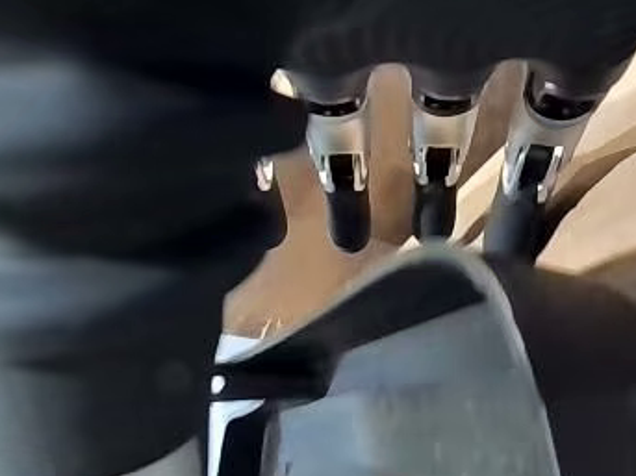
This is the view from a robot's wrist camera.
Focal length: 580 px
* **real distance the spot at column 160, row 323 to the spot at column 186, row 52:** 2.9 centimetres
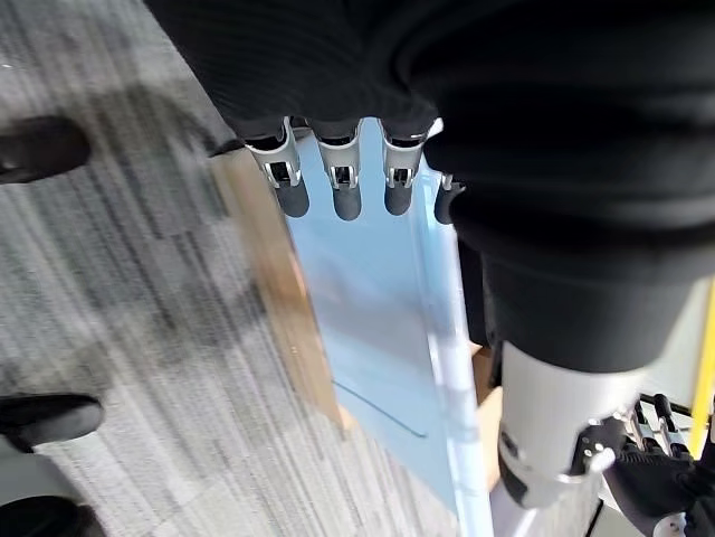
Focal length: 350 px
* **real distance the spot at column 198, row 391 to the spot at column 534, row 502:** 62.9 centimetres
